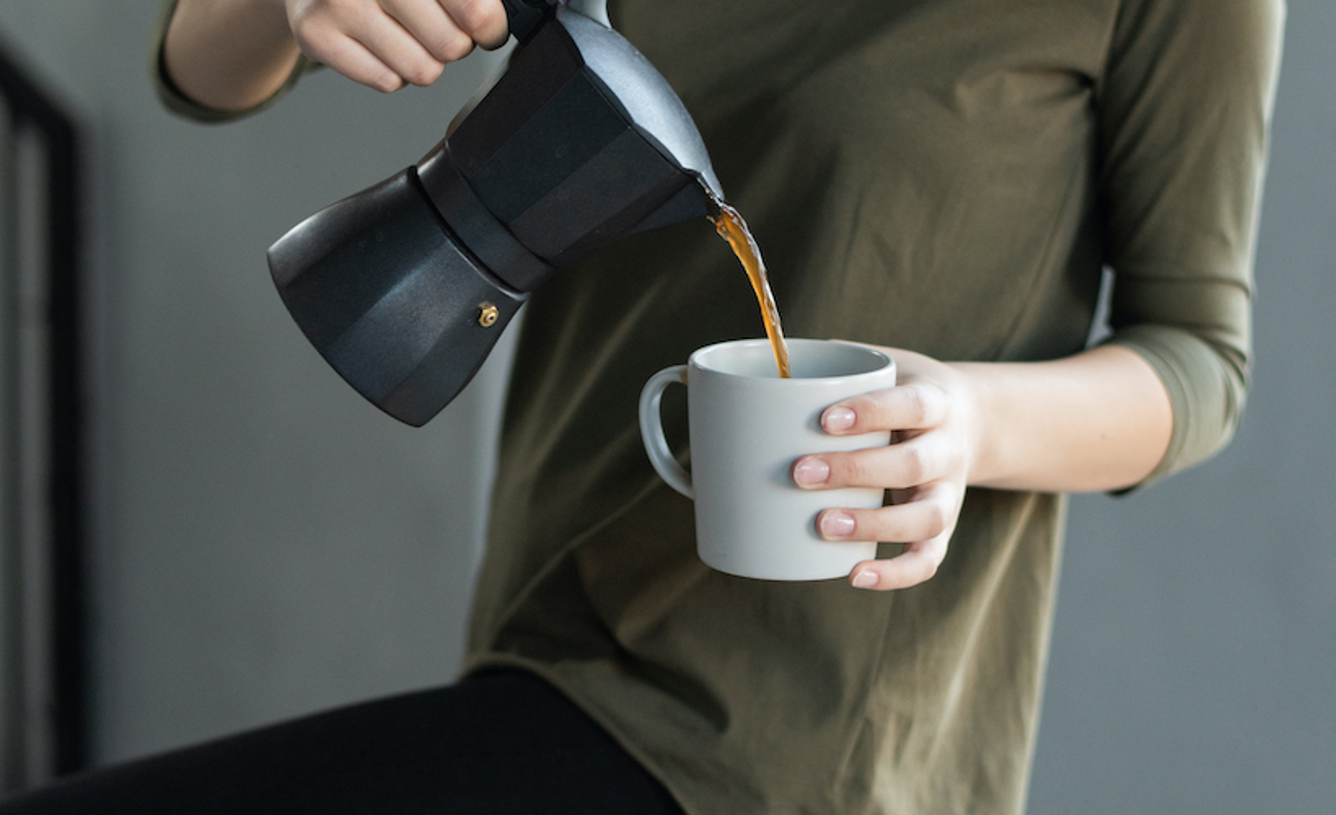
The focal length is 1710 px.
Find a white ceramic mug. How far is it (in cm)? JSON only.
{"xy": [764, 453], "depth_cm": 69.4}
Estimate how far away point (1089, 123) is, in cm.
87.3
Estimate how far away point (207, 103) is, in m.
0.901
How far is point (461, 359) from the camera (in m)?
0.726
